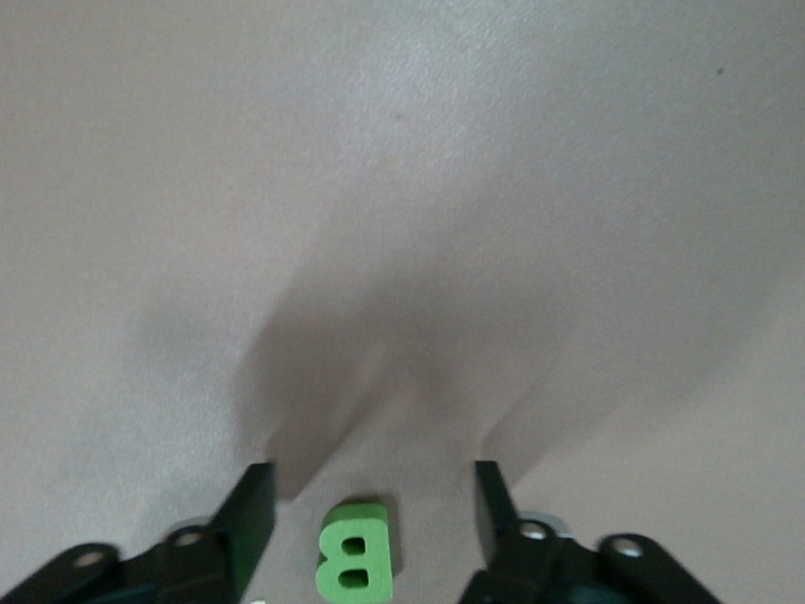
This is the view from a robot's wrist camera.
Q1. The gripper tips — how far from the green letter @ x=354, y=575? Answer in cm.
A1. 3.1

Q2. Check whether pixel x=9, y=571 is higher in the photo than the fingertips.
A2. no

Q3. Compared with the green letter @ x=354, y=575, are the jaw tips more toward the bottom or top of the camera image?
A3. top

